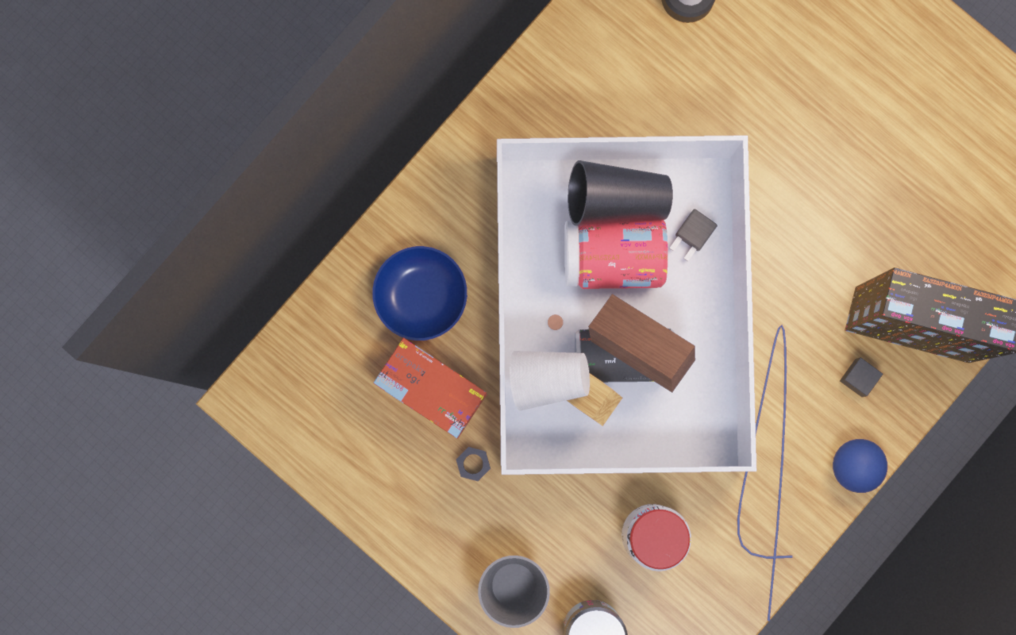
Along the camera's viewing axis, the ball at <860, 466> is 2.00 metres out.
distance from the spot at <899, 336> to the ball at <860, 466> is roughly 0.16 metres
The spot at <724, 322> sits 2.08 metres from the camera.
